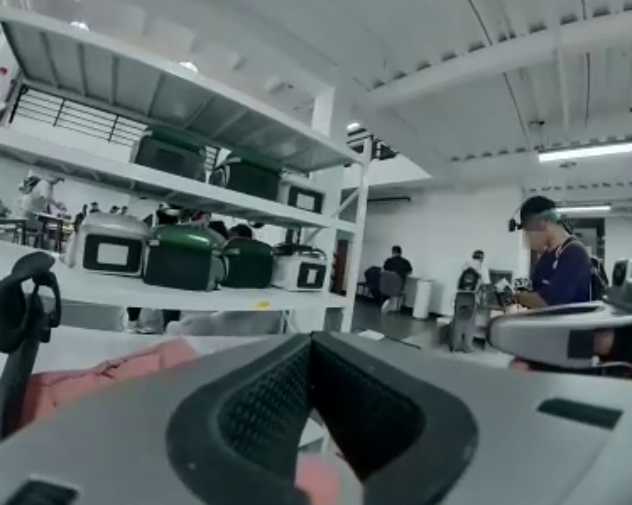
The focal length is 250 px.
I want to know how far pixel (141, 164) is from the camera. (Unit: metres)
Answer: around 0.83 metres
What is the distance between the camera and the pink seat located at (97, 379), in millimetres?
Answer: around 540 millimetres
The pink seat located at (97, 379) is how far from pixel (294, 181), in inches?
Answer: around 47 inches
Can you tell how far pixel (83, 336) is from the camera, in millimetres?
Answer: around 964 millimetres
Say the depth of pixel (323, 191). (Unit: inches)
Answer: around 57 inches
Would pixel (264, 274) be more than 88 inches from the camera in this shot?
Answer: no
